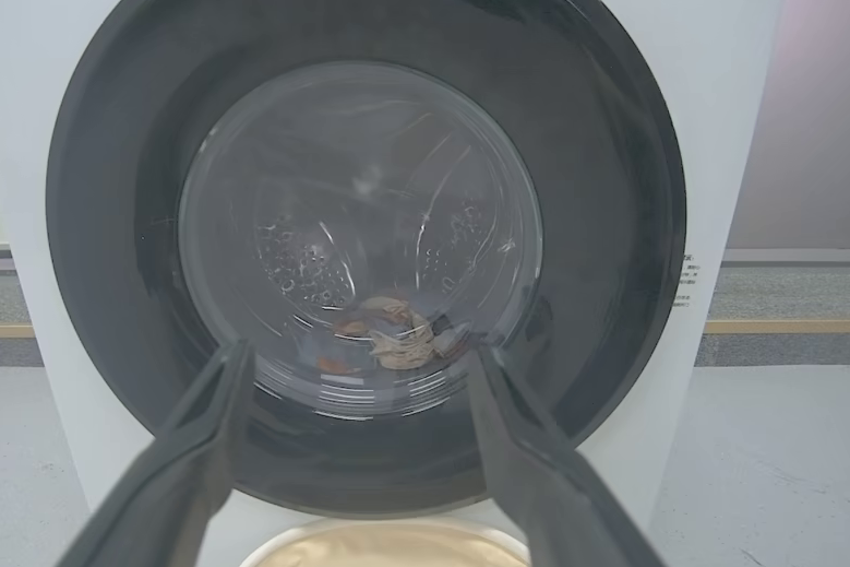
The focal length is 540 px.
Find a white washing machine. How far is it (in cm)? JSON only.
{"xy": [369, 134], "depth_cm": 42.9}
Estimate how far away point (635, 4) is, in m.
0.361
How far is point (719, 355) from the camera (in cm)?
121.1
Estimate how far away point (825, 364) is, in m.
1.177
